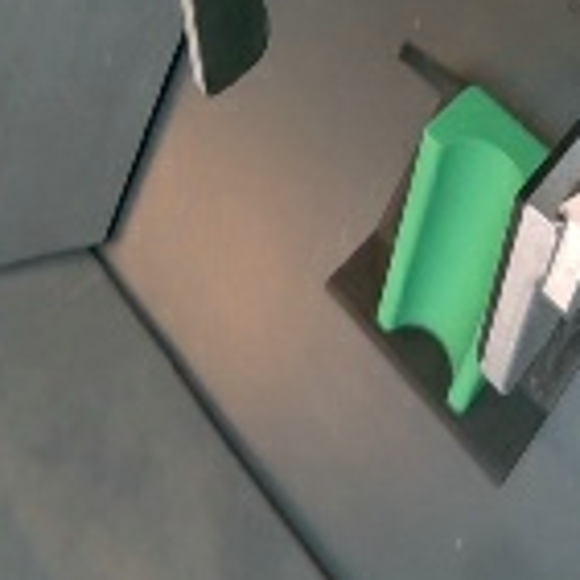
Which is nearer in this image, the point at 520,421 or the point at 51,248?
the point at 520,421

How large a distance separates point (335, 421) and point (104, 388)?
0.533 ft

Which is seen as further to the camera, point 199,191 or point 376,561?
point 199,191

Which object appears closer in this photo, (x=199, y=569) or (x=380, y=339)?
(x=380, y=339)

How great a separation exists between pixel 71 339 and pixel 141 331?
49 millimetres

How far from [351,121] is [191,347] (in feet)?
0.538

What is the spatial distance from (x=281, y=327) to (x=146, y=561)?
5.37 inches

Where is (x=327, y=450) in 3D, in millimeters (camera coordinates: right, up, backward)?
(23, -74, -394)

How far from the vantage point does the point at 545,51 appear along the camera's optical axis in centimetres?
31.7

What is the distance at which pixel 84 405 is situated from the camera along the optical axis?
1.440ft

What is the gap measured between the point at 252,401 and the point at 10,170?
208 mm

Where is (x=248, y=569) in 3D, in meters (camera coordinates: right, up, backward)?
(-0.025, -0.128, -0.391)

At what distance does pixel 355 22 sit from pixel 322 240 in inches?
3.81

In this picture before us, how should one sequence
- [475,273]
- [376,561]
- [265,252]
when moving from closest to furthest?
[475,273]
[376,561]
[265,252]

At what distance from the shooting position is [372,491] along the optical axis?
379 millimetres

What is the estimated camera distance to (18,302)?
47.3 cm

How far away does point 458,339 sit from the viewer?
31.7 centimetres

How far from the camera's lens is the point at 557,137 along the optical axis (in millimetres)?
314

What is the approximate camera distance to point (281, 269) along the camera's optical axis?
0.405 metres

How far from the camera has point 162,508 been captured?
1.340 ft

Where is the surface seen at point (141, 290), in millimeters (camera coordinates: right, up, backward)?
(-106, 0, -469)

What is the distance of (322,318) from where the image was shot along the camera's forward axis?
1.284 feet

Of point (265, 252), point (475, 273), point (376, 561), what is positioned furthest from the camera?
point (265, 252)
